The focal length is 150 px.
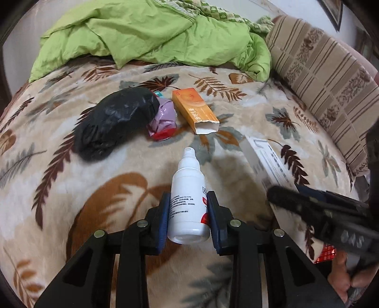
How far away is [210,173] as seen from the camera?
0.186 metres

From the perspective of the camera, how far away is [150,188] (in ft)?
0.515

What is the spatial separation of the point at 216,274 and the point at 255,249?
87mm

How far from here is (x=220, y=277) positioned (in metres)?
0.104

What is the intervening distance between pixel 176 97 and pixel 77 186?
0.695 feet

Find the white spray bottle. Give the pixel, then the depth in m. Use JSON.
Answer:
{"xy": [188, 186], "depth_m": 0.108}

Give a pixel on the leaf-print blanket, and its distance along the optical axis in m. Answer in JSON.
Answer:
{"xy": [71, 166], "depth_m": 0.146}

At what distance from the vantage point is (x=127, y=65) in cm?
36.4

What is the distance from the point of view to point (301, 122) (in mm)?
363

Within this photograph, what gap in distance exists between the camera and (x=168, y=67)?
15.75 inches

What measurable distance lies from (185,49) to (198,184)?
52.6 cm

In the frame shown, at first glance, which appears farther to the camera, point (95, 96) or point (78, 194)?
point (95, 96)

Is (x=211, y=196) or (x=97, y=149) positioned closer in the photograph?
(x=211, y=196)

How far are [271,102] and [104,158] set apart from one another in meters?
0.460

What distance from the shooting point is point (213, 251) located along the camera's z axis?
0.399ft

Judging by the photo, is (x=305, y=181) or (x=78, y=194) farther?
(x=305, y=181)

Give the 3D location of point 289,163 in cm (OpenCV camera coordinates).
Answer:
(18.9, 0.9, 22.6)

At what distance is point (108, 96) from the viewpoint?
0.150 meters

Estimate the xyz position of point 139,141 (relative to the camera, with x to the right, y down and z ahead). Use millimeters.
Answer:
(-70, -24, 197)
